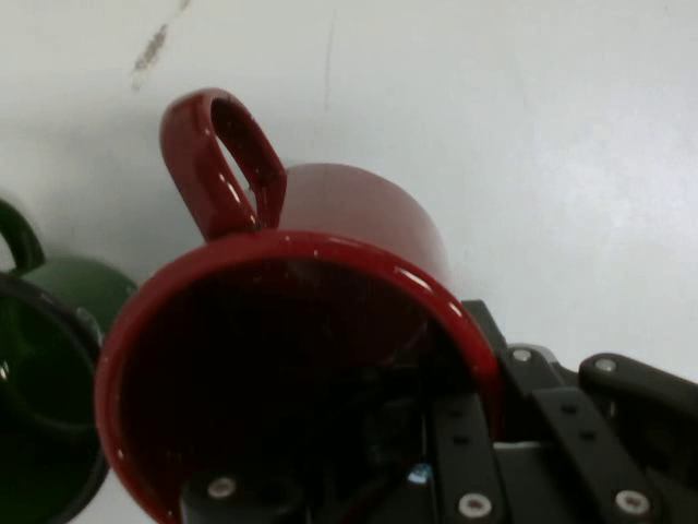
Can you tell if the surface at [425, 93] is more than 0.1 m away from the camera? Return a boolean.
true

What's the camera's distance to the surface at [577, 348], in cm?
28.2

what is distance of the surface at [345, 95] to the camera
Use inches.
10.2

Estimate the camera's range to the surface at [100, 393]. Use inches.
5.7

